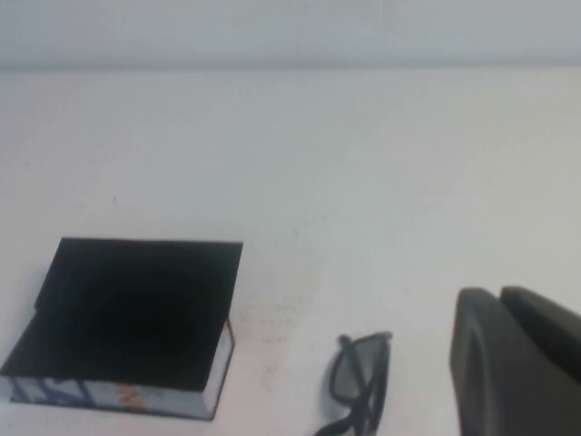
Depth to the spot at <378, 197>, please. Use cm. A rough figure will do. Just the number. 55
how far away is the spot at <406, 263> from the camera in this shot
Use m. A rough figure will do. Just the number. 0.49
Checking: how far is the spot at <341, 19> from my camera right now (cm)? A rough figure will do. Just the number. 67
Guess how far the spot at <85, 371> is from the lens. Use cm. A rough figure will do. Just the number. 41
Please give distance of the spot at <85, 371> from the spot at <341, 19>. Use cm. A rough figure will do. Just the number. 49
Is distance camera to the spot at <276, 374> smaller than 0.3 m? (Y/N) N
